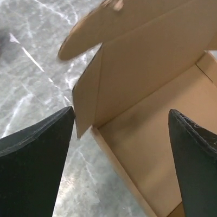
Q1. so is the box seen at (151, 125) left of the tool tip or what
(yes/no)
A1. no

